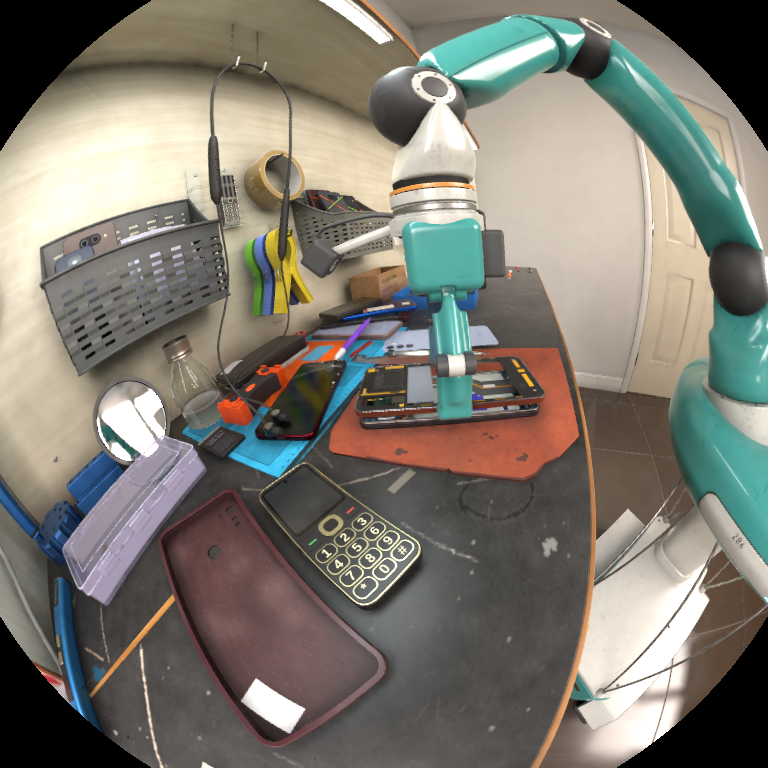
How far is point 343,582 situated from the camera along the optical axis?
0.354 feet

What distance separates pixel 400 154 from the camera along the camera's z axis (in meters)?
0.149

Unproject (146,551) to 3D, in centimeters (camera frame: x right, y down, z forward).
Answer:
(-18.6, 13.1, 12.3)

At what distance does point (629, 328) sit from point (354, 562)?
1.818m

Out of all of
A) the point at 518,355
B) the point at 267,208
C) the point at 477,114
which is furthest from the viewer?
the point at 477,114

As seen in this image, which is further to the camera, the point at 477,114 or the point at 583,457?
the point at 477,114

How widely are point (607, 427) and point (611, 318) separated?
2.068 feet

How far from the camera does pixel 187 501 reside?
0.564 feet

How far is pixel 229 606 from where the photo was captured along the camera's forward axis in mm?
99

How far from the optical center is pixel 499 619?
86 millimetres

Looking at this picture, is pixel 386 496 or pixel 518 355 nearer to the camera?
pixel 386 496

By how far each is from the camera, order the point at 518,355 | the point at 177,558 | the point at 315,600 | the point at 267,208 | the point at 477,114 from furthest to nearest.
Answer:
1. the point at 477,114
2. the point at 267,208
3. the point at 518,355
4. the point at 177,558
5. the point at 315,600

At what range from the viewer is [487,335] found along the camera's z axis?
368mm

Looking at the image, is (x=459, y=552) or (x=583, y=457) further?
(x=583, y=457)

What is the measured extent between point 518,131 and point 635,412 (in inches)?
67.94

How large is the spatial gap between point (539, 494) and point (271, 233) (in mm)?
417

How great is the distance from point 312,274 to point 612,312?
5.266 feet

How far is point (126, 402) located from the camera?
0.201 m

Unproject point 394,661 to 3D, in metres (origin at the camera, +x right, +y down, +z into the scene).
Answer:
(0.005, 0.127, 0.077)

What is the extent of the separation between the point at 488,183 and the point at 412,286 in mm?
1516

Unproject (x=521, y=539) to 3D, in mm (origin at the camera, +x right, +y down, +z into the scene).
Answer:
(78, 88, 122)

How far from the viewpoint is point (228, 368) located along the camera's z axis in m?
0.334

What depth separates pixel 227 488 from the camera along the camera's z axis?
0.185 meters
